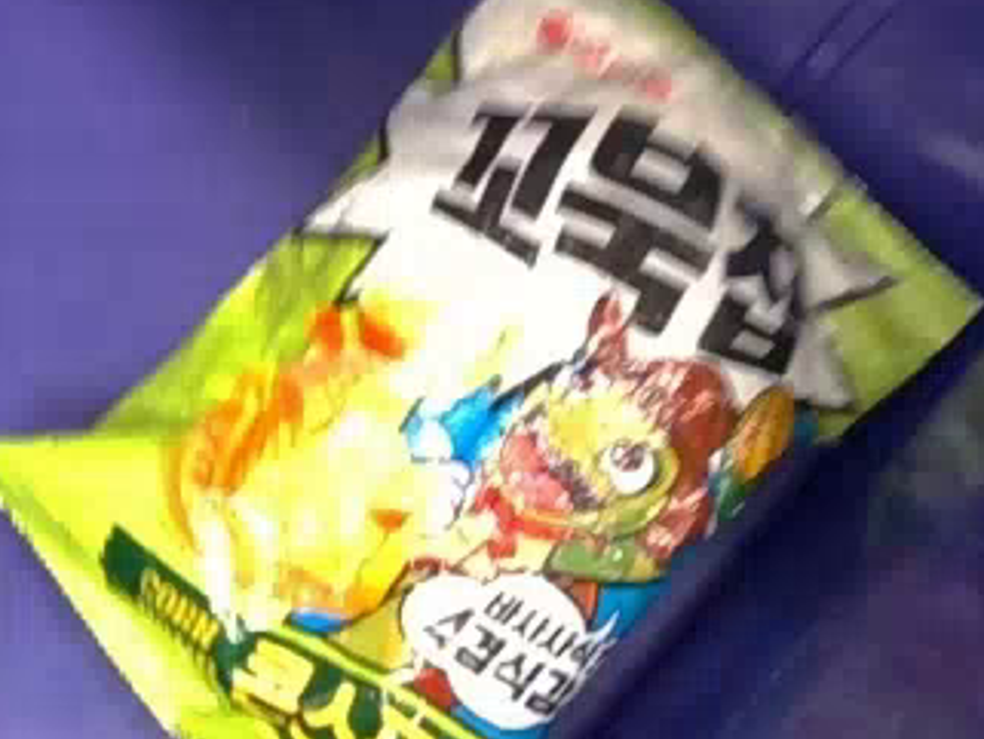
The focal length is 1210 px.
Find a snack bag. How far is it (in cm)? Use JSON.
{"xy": [375, 522], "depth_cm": 29.5}
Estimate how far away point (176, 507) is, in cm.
29.4
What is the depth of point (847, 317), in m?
0.330
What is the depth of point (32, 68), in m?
0.364
